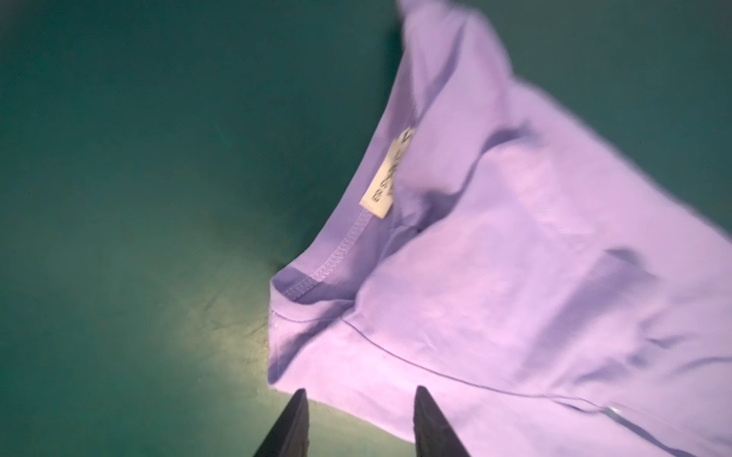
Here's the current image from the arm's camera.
[request] What's the z-distance of pixel (73, 61) from the camera in cm?
[reply] approximately 12.2 centimetres
[request] quick check: pixel (174, 15) or pixel (533, 280) closer to cam?
[reply] pixel (174, 15)
[request] Estimate the distance from the camera to the lavender t-shirt located at (515, 276). Report lengths in cm.
[reply] approximately 16.2 centimetres
[request] Which one is more distant from the lens: pixel (572, 296) or pixel (127, 276)?
[reply] pixel (572, 296)
